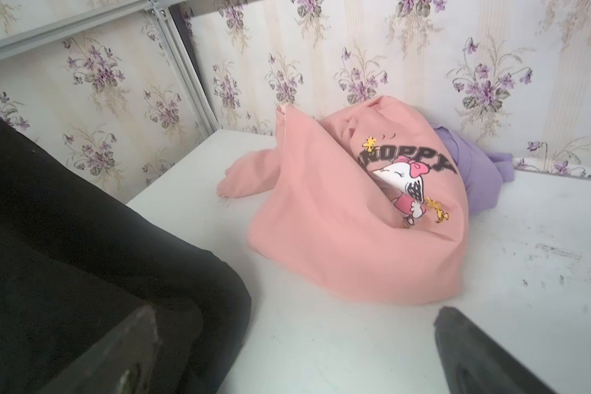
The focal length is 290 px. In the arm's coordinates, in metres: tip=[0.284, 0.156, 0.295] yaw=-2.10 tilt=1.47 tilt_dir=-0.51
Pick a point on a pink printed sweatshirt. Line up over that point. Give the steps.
Pink printed sweatshirt: at (343, 249)
Going straight down, the gripper lands: below the picture
Gap right in the picture ~ 0.019 m
Gap up in the picture ~ 0.205 m
Picture right, in the arm's axes = (cos(yaw), sin(yaw)) = (cos(-2.10), sin(-2.10)) = (-0.505, -0.863)
Picture up, in the arm's axes = (-sin(yaw), cos(yaw)) = (0.863, -0.505)
Move = gap right * picture right + gap up * picture up = 0.019 * (-0.505, -0.863) + 0.205 * (0.863, -0.505) = (0.167, -0.120) m
Target = tip + move = (0.284, 0.156) + (0.167, -0.120) = (0.451, 0.036) m
Length of the move = sqrt(0.167**2 + (-0.120)**2) = 0.206 m
Lined up already (within 0.02 m)? 0.206 >= 0.02, so no
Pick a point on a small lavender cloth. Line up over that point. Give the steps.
Small lavender cloth: at (472, 177)
Going straight down, the gripper lands: below the picture
Gap right in the picture ~ 0.230 m
Gap up in the picture ~ 0.299 m
Picture right, in the arm's axes = (cos(yaw), sin(yaw)) = (cos(-2.10), sin(-2.10)) = (-0.505, -0.863)
Picture up, in the arm's axes = (-sin(yaw), cos(yaw)) = (0.863, -0.505)
Move = gap right * picture right + gap up * picture up = 0.230 * (-0.505, -0.863) + 0.299 * (0.863, -0.505) = (0.142, -0.349) m
Target = tip + move = (0.284, 0.156) + (0.142, -0.349) = (0.426, -0.193) m
Length of the move = sqrt(0.142**2 + (-0.349)**2) = 0.377 m
Lined up already (within 0.02 m)? 0.377 >= 0.02, so no
